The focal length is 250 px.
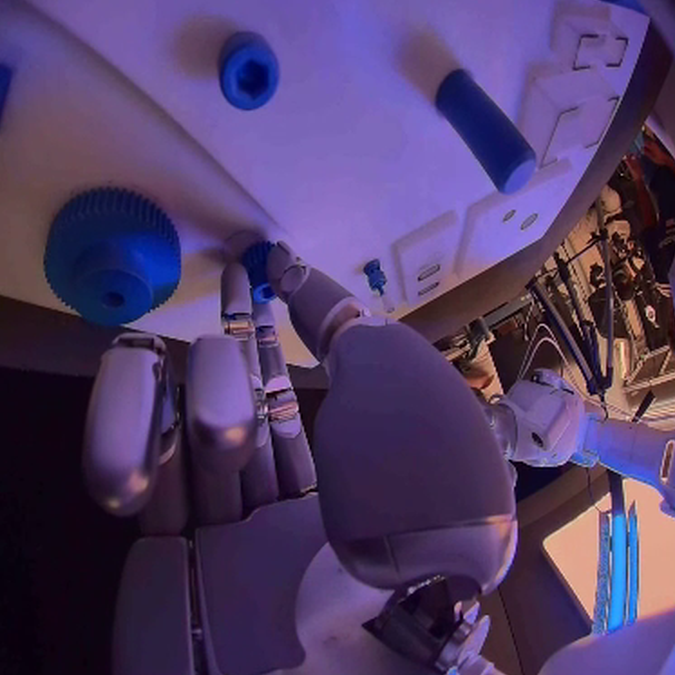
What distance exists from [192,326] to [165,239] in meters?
0.087

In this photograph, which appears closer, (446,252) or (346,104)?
(346,104)

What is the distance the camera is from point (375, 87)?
62mm

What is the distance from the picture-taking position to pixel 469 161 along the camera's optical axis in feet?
0.384

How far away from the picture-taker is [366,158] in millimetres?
90

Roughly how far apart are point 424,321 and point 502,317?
118.0 centimetres

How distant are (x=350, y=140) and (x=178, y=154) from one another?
0.062 m

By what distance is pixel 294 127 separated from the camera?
0.067 meters

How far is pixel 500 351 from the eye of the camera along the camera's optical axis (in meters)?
1.330

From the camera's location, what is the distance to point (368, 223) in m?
0.138

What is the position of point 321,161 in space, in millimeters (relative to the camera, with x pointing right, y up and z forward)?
(-5, 53, 84)

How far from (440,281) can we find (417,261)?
0.074 meters

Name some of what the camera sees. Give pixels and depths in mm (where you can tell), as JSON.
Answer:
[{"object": "blue gear", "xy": [114, 254], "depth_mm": 64}, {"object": "blue cylinder", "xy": [485, 127], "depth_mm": 59}, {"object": "blue hex nut", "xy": [247, 69]}]

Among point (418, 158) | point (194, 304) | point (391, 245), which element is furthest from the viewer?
point (391, 245)

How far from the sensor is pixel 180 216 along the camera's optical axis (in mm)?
85

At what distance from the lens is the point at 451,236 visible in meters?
0.175

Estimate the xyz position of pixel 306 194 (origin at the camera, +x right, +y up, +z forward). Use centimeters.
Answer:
(-1.2, 4.8, 9.5)

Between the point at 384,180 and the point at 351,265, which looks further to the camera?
the point at 351,265
